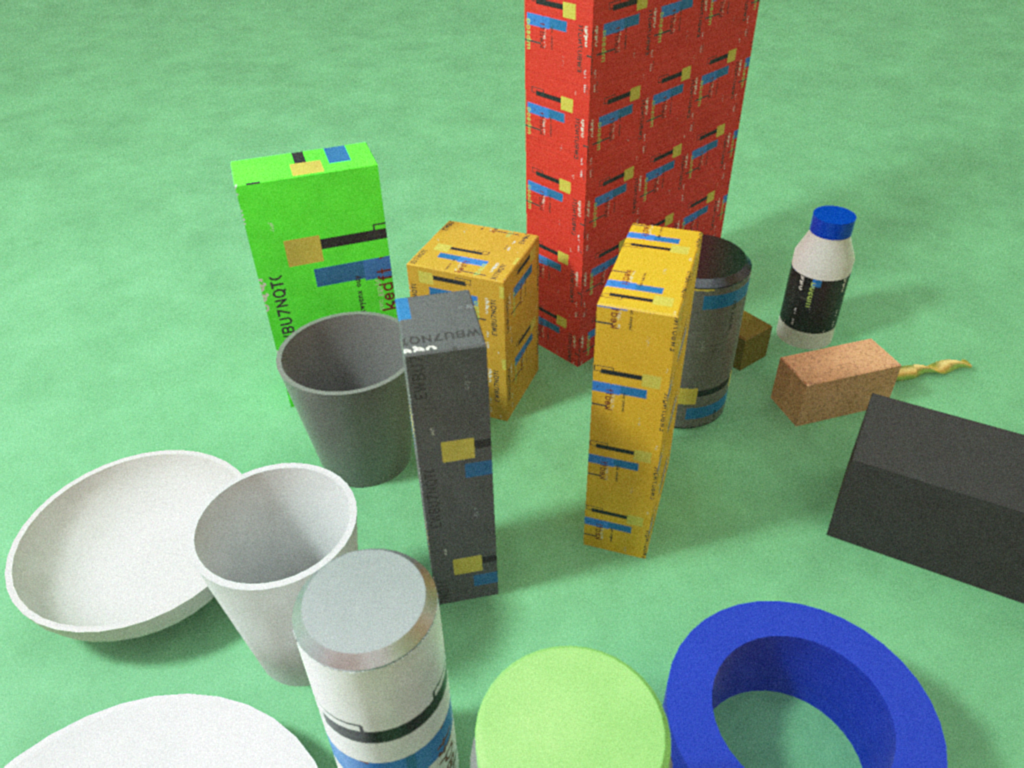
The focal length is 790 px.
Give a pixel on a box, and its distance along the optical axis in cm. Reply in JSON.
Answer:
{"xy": [833, 381], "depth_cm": 53.5}

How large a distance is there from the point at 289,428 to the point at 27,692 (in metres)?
0.221

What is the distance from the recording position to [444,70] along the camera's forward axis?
3.908 ft

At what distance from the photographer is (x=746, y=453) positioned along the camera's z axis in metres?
0.534

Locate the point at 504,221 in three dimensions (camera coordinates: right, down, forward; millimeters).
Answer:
(-8, -166, 804)

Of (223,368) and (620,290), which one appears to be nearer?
(620,290)

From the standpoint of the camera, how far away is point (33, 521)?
17.58 inches

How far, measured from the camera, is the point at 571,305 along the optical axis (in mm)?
583

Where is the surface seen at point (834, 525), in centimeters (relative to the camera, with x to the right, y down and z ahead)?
(19.2, 8.4, 46.9)

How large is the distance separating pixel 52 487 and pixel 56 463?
0.024m

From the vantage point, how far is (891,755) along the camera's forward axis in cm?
33.2

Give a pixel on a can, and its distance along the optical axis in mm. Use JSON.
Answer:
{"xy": [377, 661], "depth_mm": 270}

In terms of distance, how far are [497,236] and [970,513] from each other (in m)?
0.327

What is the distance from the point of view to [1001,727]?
0.382 m

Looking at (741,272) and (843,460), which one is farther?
(843,460)

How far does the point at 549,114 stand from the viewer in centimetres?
51.2

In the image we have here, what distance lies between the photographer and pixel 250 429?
562 mm

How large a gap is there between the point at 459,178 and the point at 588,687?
72.8 cm

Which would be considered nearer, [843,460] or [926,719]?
[926,719]
